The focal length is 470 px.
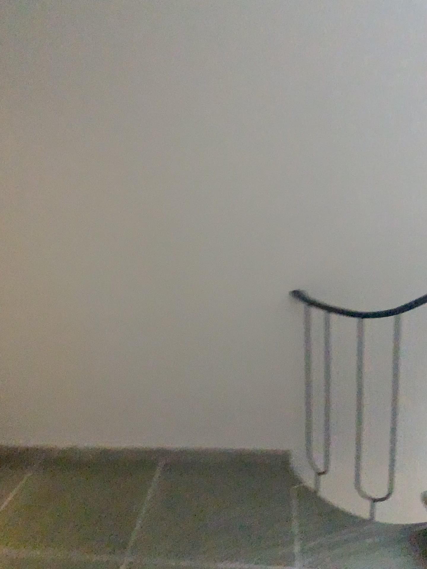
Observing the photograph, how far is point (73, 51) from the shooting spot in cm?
218

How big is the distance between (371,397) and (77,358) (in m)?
1.52

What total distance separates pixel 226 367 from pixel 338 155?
45.4 inches

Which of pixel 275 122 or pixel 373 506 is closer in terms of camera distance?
pixel 275 122

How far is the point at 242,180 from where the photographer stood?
2.21 metres

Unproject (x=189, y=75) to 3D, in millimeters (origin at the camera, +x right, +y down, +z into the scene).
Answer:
(-106, -916, 2141)

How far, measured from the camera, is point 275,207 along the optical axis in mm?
2219

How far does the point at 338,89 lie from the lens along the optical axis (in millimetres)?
2074

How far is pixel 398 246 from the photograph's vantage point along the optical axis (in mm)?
2188

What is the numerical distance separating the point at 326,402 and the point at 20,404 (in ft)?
5.42

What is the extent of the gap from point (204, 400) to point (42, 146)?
1.50 m

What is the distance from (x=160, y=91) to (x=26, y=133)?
27.0 inches

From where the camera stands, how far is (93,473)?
7.94 feet

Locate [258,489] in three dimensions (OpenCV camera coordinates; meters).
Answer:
(0.21, 1.00, 2.24)

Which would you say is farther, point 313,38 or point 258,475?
point 258,475

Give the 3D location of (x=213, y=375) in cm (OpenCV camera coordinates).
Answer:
(0, 50, 243)

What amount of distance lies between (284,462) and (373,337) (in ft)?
2.62

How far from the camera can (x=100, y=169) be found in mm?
2281

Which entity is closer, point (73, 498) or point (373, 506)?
point (73, 498)

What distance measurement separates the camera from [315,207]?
7.20ft

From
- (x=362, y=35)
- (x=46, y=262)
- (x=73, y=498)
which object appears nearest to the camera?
(x=362, y=35)

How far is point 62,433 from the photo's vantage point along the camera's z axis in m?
2.62

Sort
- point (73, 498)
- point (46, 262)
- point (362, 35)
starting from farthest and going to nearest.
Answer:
point (46, 262), point (73, 498), point (362, 35)
